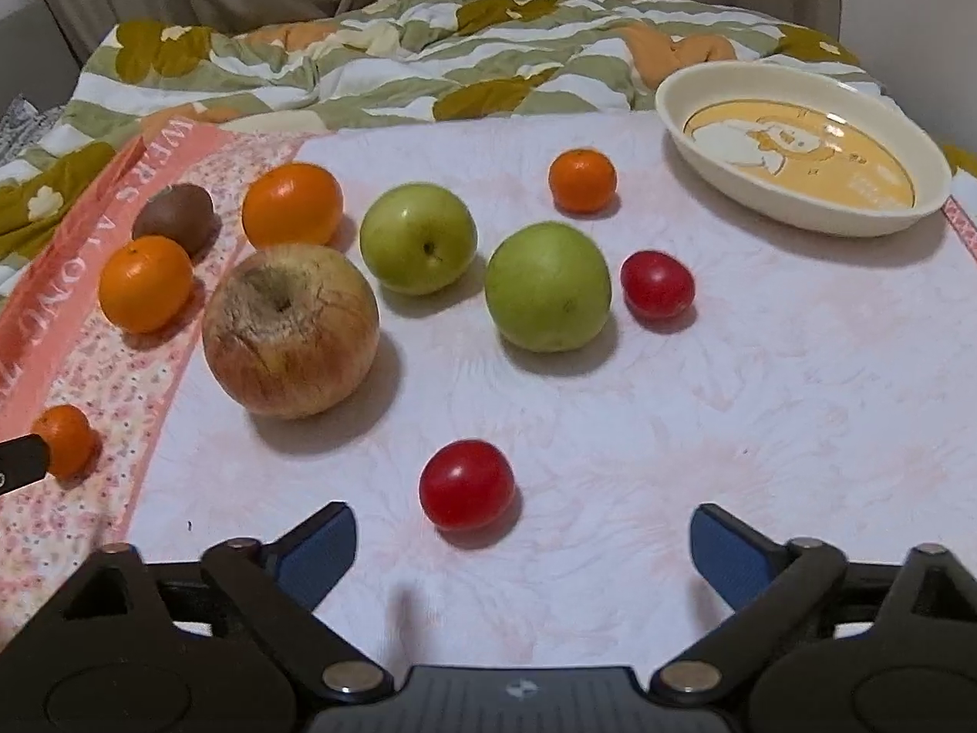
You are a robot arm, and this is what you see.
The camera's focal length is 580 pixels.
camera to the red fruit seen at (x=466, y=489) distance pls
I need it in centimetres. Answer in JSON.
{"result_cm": 18.5}

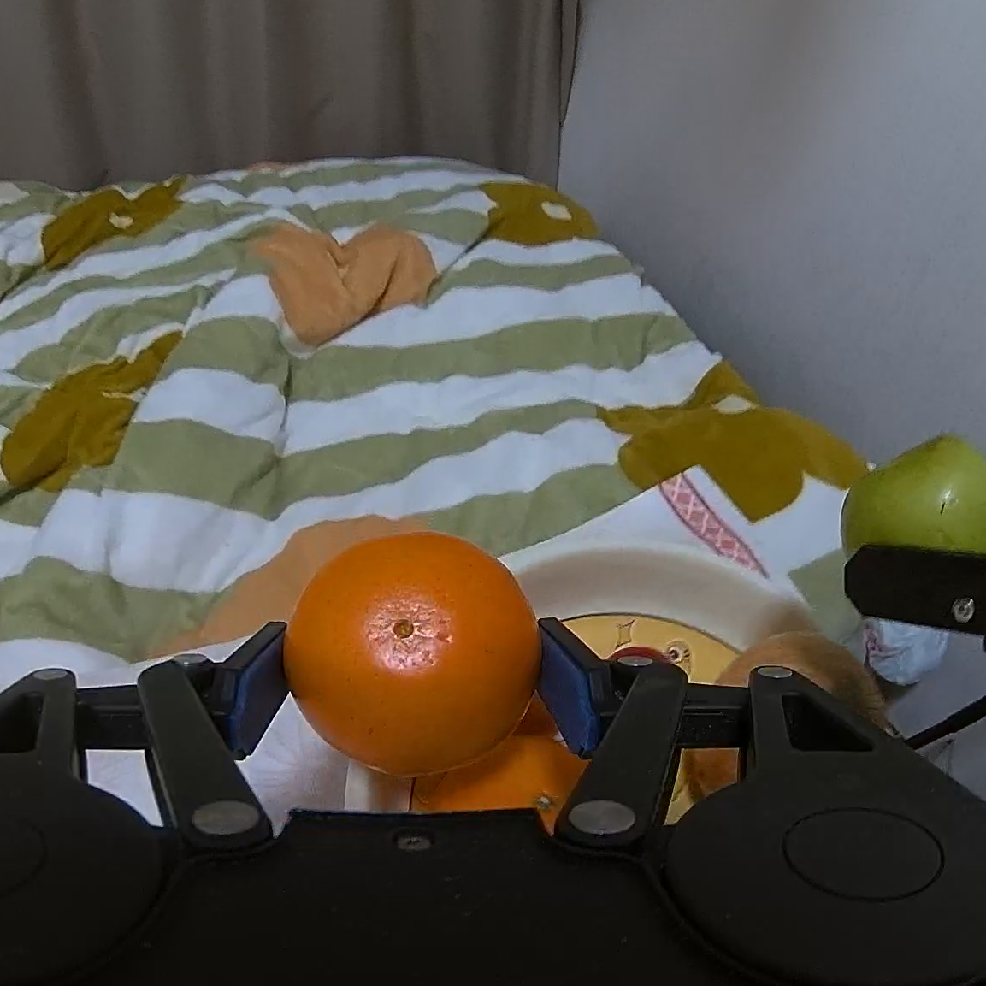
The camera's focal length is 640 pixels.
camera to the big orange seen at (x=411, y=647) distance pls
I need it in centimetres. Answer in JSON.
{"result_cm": 12.2}

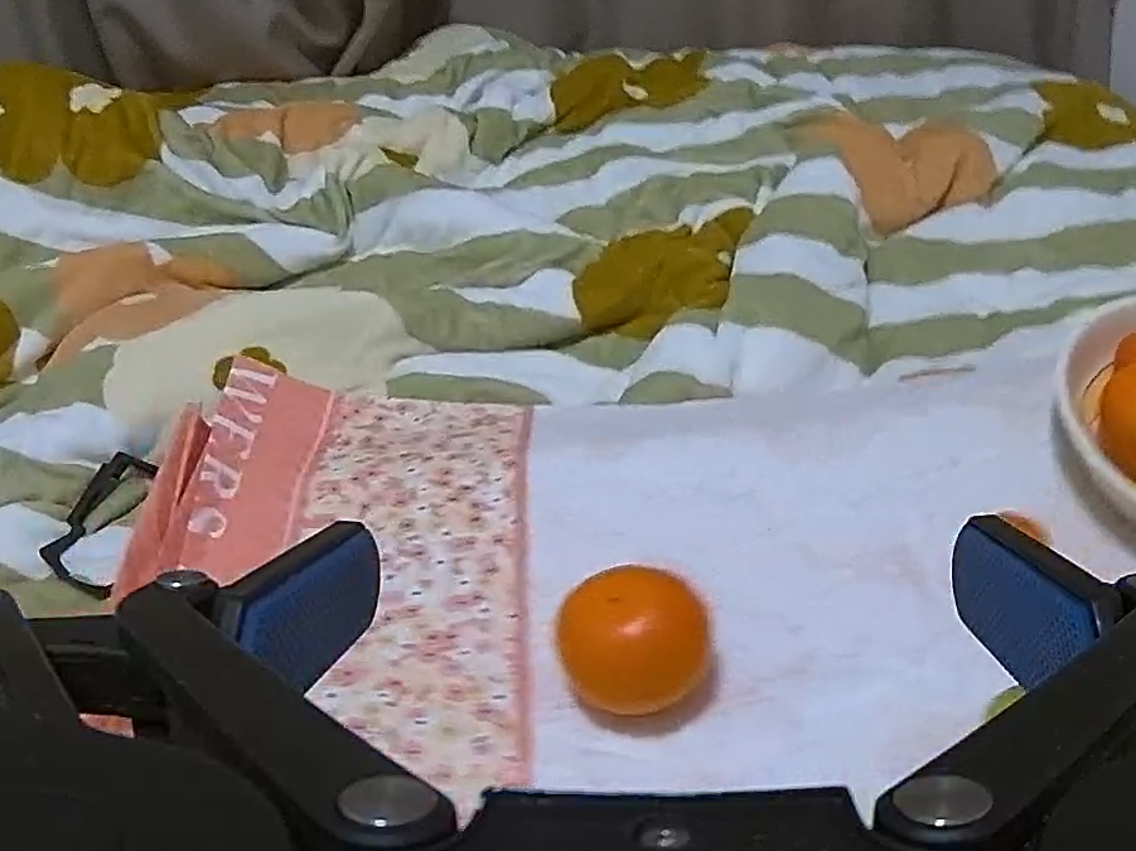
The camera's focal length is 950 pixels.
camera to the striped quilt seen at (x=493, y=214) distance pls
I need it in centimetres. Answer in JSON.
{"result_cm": 96.6}

